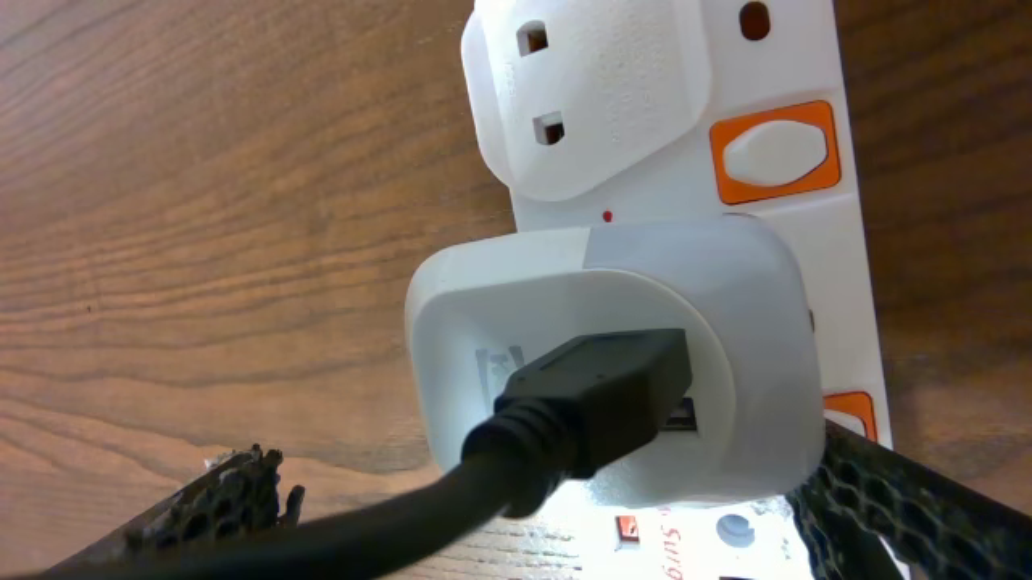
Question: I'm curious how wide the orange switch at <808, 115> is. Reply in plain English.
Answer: In reality, the orange switch at <808, 115> is 2 cm wide.

